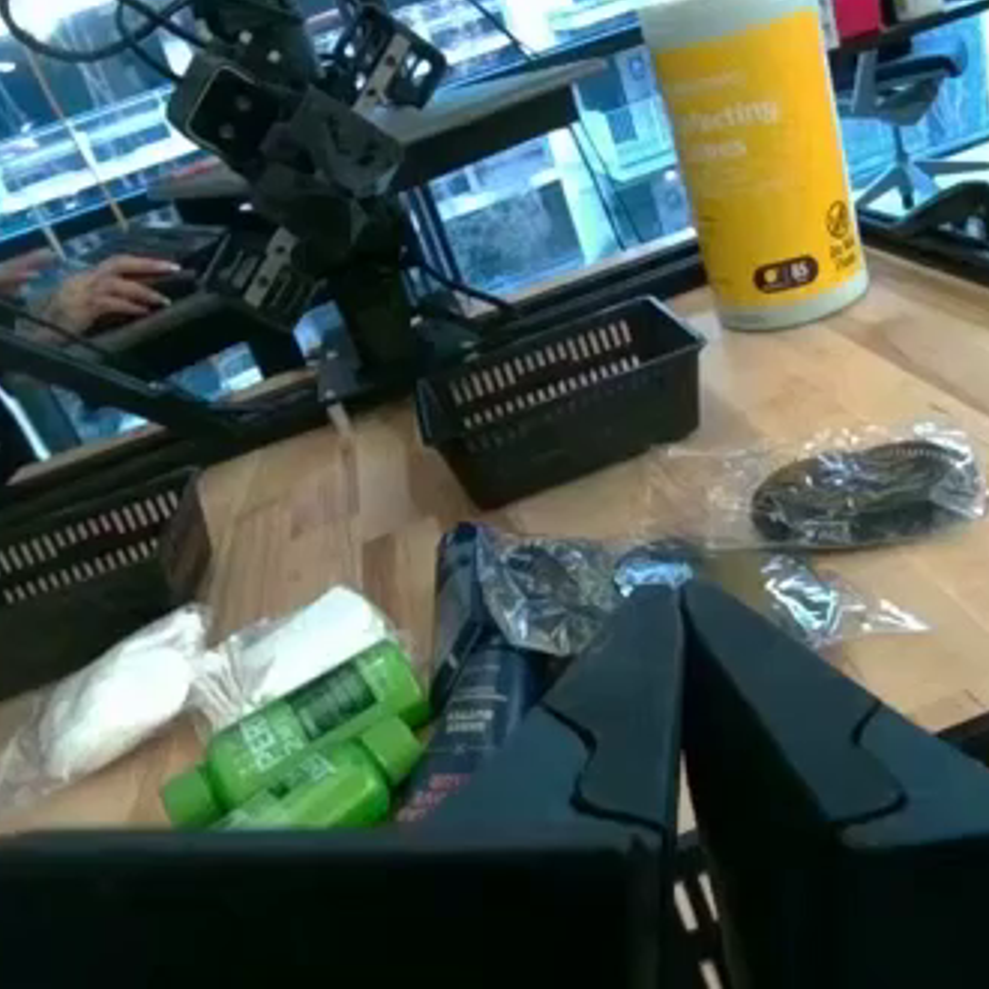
For a person standing opposite the camera and facing it, which side of the white packet at (x=115, y=702) is the yellow canister on from their point of view, right or left? left
Someone sharing the camera's viewpoint is told to glance toward the white packet at (x=115, y=702). With 12 o'clock straight ahead, should they glance nearer 9 o'clock or 3 o'clock? 9 o'clock
To reach the yellow canister from the image centre, should the gripper move away from or towards the image's left edge? away from
